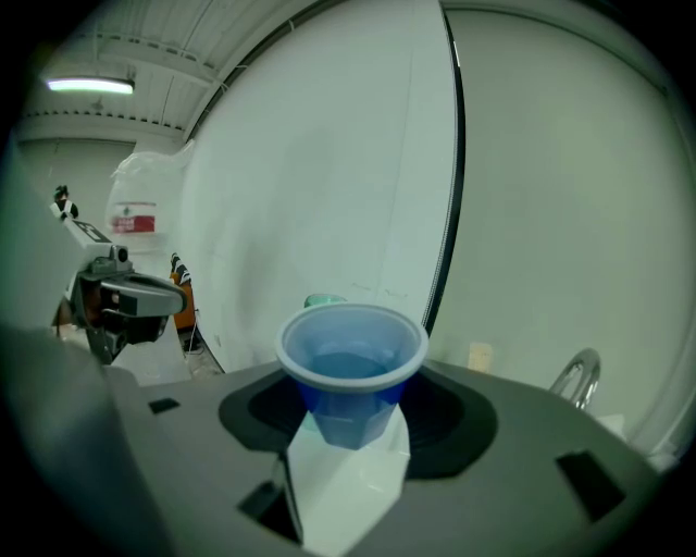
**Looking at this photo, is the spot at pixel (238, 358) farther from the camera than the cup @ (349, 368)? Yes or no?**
yes

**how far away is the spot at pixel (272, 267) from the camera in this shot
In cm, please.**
Close to 46.5 centimeters.

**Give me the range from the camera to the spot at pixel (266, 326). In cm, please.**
I'd estimate 51.7 centimeters.

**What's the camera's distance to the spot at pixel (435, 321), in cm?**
Roughly 36.2 centimeters.

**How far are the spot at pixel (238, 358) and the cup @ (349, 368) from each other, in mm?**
Roughly 918 millimeters.

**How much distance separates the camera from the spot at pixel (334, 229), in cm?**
34.6 centimeters from the camera.

